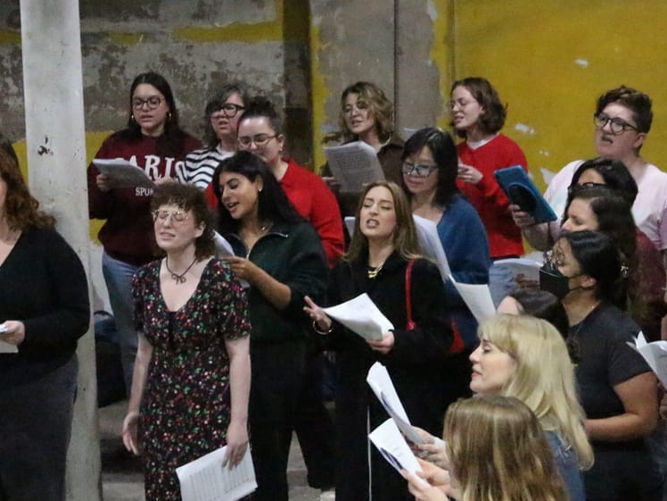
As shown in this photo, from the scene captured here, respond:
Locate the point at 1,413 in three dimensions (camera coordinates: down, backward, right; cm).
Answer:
(57, -592, -116)

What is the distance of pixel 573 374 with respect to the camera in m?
4.67

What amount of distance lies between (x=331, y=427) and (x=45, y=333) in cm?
174

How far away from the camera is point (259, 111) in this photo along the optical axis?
7.10m

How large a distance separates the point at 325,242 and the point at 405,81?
3.02 metres

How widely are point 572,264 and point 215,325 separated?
1.39 metres

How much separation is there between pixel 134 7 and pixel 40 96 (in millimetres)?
4313

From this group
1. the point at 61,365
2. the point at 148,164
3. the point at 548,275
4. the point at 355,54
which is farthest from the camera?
the point at 355,54

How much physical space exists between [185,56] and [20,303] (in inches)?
187

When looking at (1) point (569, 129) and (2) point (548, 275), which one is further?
(1) point (569, 129)

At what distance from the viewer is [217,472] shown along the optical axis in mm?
5744

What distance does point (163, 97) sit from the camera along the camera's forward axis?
7.78 meters

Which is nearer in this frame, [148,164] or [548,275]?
[548,275]

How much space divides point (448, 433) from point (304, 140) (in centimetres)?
660

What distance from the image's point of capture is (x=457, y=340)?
6192 mm

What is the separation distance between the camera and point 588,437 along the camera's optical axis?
4.91 metres

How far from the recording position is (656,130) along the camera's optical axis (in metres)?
10.1

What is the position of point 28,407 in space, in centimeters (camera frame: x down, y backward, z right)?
(55, -593, -107)

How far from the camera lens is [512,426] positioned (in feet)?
12.6

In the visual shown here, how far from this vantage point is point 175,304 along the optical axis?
5817 millimetres

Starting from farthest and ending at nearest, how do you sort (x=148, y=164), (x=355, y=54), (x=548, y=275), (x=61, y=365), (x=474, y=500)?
(x=355, y=54), (x=148, y=164), (x=61, y=365), (x=548, y=275), (x=474, y=500)

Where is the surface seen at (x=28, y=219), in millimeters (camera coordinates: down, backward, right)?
(-110, -5971, -1079)

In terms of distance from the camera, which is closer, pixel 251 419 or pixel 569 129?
pixel 251 419
